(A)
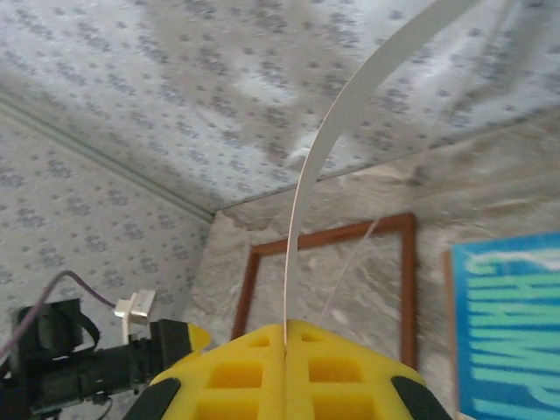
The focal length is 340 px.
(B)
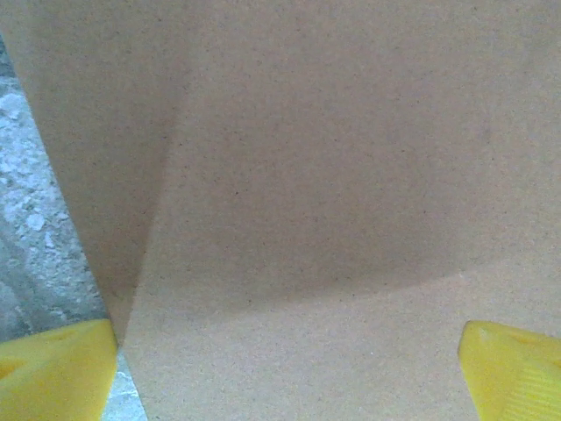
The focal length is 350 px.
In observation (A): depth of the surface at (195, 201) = 90.7 cm
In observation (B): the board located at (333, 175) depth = 9.4 cm
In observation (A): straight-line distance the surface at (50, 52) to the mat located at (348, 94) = 60.8 cm
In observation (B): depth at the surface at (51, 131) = 7.7 cm
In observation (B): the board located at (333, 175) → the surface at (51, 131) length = 6.9 cm
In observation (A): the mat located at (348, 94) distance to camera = 10.6 cm
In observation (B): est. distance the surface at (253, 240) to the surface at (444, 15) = 7.8 cm
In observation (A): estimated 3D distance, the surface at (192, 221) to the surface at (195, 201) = 5.5 cm
